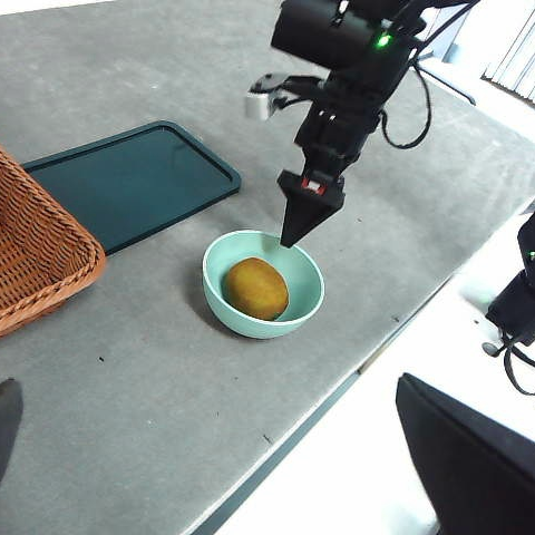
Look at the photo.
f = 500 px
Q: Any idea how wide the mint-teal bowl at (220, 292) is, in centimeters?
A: 11.9 centimeters
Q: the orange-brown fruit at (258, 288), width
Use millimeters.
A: 66 millimeters
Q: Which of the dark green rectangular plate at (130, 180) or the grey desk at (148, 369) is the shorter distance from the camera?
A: The grey desk is nearer the lens.
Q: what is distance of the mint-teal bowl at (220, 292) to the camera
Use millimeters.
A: It's about 513 millimeters away.
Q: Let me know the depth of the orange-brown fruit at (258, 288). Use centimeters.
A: 48.3 centimeters or so.
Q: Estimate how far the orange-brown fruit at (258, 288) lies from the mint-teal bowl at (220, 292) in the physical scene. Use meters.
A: ~0.047 meters
